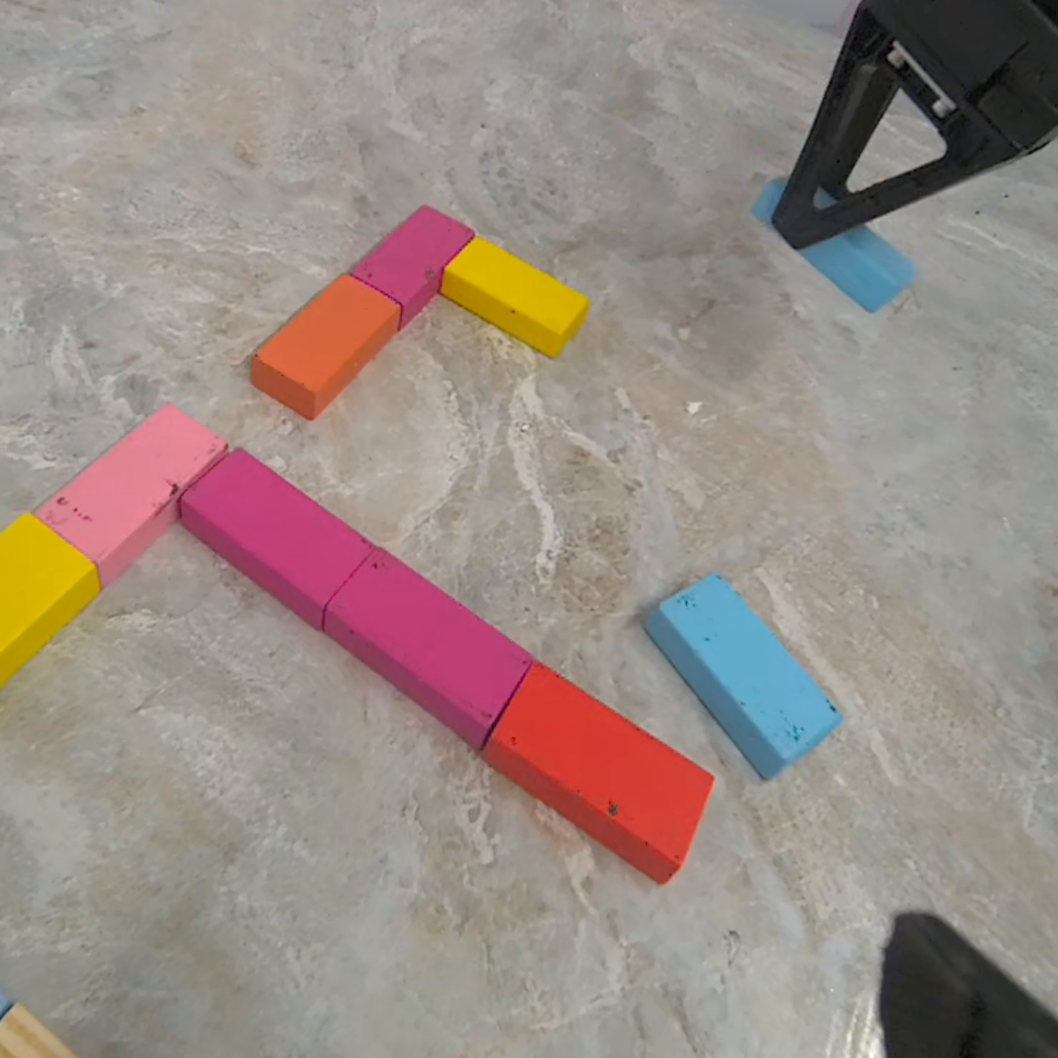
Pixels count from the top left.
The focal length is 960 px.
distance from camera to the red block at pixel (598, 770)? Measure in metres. 0.272 metres
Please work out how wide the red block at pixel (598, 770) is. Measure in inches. 1.3 inches
